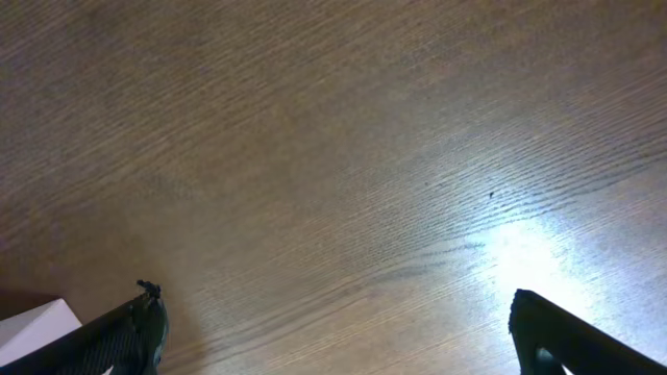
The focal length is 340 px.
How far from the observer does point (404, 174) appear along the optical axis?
0.247 m

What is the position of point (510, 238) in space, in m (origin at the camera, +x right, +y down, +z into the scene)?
(0.142, 0.041, 0.265)

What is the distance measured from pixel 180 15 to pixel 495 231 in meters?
0.271

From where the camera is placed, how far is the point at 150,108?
228mm

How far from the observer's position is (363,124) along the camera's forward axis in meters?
0.236

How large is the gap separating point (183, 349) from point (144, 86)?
21.4 cm

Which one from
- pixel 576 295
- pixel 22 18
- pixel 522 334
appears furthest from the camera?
pixel 576 295

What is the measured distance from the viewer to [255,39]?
0.218 metres

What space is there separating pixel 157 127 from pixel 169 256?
9.9 centimetres

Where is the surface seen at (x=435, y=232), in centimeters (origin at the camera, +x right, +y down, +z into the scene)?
(8.1, 3.6, 26.1)

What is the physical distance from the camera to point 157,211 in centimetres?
24.9

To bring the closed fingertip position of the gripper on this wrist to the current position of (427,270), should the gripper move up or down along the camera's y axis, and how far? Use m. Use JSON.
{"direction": "down", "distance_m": 0.033}

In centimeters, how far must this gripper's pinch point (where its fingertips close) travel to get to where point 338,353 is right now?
22.6

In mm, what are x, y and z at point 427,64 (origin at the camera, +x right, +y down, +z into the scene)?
(65, -82, 226)

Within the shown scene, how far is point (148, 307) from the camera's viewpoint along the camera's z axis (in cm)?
8.5

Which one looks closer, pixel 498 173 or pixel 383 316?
pixel 498 173

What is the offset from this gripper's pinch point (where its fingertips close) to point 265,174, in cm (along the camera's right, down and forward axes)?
(-4.7, -4.3, 14.9)

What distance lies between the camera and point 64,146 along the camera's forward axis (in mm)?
233

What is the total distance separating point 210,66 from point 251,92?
0.031 m

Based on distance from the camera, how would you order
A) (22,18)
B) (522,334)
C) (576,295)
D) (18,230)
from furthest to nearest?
(576,295)
(18,230)
(22,18)
(522,334)

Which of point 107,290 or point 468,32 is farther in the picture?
point 107,290

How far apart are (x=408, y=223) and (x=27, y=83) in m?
0.278

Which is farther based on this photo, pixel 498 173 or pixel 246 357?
pixel 246 357

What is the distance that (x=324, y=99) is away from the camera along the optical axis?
23.0 centimetres

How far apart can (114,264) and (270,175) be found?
0.143 metres

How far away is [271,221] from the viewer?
254 mm

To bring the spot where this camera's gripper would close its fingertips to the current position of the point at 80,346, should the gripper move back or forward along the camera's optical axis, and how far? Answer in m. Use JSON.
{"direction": "back", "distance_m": 0.031}
